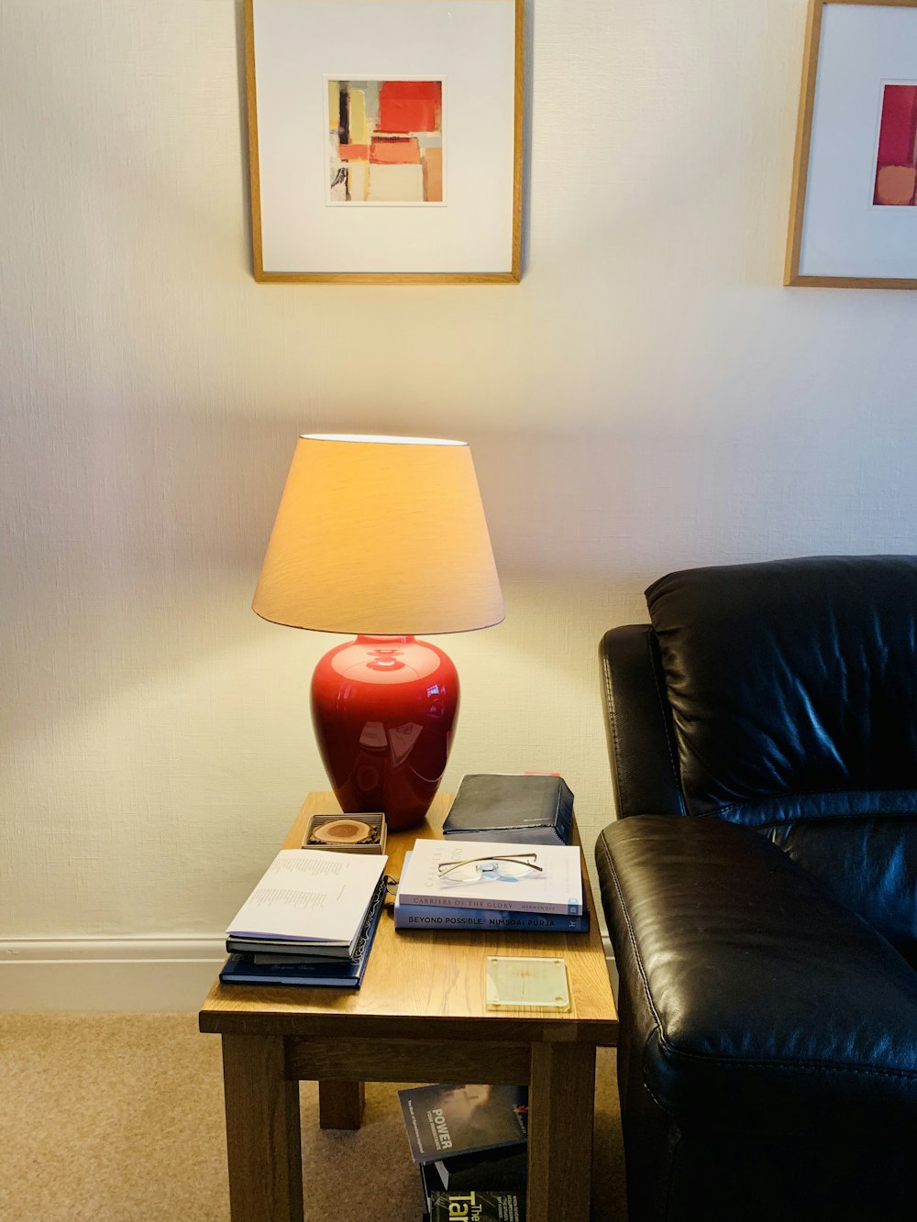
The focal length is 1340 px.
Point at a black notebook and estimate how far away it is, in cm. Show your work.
Location: (512, 808)
Edges: (449, 808), (572, 809)
Span in the image = √((572 - 449)² + (809 - 808)²) = 123 px
Real span ≈ 17.0 cm
Distance from the camera = focal length · real span / span in the image = 1340 · 17.0 / 123 = 185.2 cm
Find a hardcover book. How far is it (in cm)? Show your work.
Location: (486, 918)
Edges: (395, 910), (589, 928)
Span in the image = √((589 - 395)² + (928 - 910)²) = 195 px
Real span ≈ 23.5 cm
Distance from the camera = focal length · real span / span in the image = 1340 · 23.5 / 195 = 161.5 cm
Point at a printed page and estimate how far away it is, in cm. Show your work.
Location: (311, 896)
Edges: (226, 931), (381, 873)
Span in the image = √((381 - 226)² + (931 - 873)²) = 165 px
Real span ≈ 19.8 cm
Distance from the camera = focal length · real span / span in the image = 1340 · 19.8 / 165 = 160.8 cm
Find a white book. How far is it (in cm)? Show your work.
Location: (497, 883)
Edges: (402, 873), (582, 885)
Span in the image = √((582 - 402)² + (885 - 873)²) = 180 px
Real span ≈ 22.3 cm
Distance from the camera = focal length · real span / span in the image = 1340 · 22.3 / 180 = 166.0 cm
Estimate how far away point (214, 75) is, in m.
1.978
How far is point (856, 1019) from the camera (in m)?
1.390
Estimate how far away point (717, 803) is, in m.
1.842
